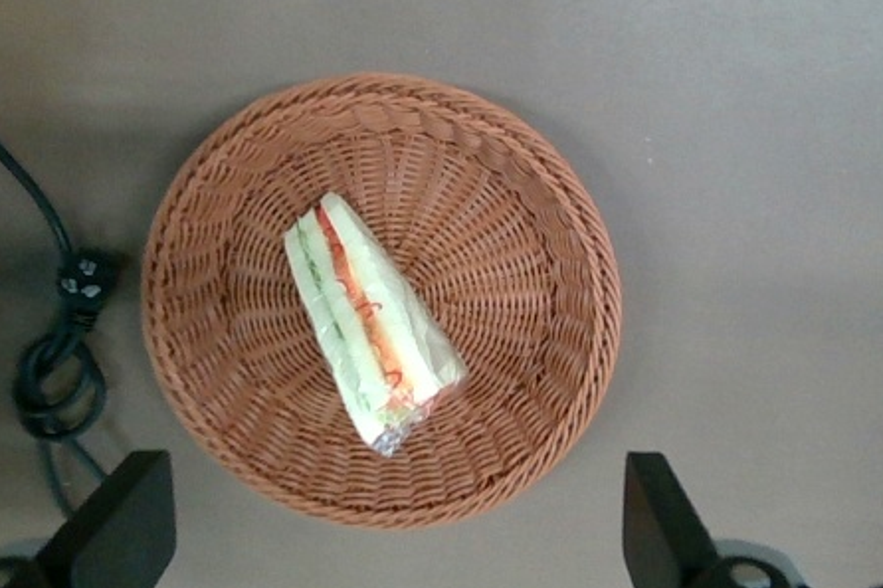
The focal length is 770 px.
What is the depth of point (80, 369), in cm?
53.7
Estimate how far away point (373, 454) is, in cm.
53.2
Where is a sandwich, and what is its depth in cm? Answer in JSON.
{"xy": [371, 319], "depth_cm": 42.6}
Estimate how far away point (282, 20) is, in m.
0.48
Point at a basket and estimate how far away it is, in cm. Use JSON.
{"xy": [220, 206], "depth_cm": 48.2}
